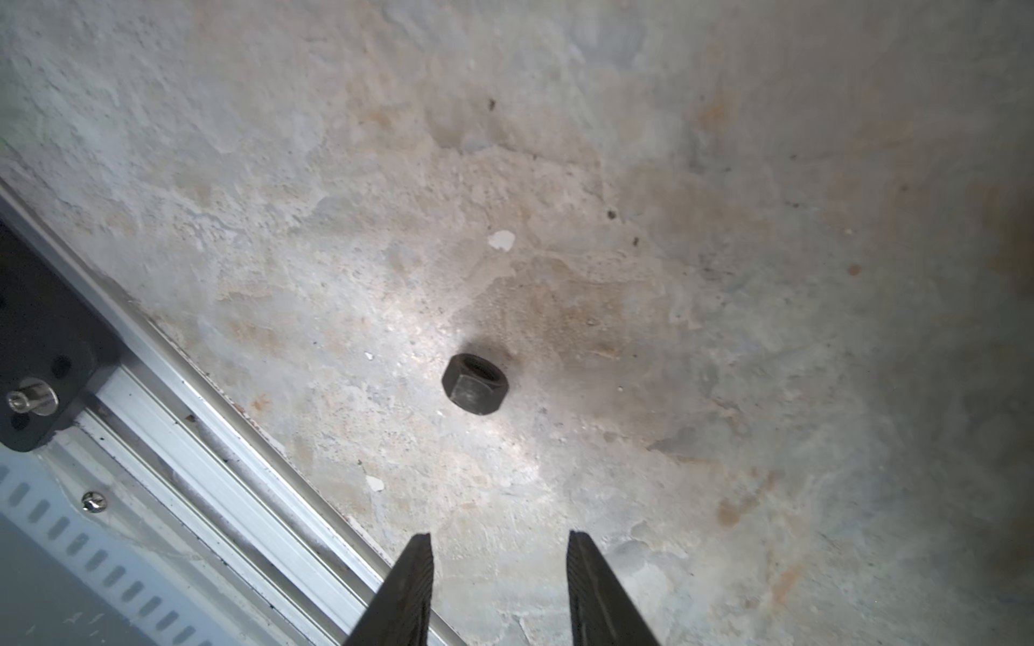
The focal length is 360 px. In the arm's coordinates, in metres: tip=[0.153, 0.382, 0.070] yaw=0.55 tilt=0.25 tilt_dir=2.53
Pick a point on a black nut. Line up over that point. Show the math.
Black nut: pixel (475, 384)
Going straight down, the gripper lands at: (509, 441)
Gap right in the image ≈ -0.010 m
Gap up in the image ≈ 0.031 m
Image right, in the arm's axes = (cos(yaw), sin(yaw)) = (cos(0.55), sin(0.55)) = (0.853, 0.523)
Image up, in the arm's axes = (-sin(yaw), cos(yaw)) = (-0.523, 0.853)
Move = gap right * image right + gap up * image up = -0.010 * (0.853, 0.523) + 0.031 * (-0.523, 0.853) = (-0.025, 0.021) m
Goal = tip + move = (0.153, 0.382) + (-0.025, 0.021) = (0.128, 0.403) m
Distance to move = sqrt((-0.025)^2 + 0.021^2) = 0.033 m
Lined up already (within 0.02 m)? 0.033 >= 0.02, so no
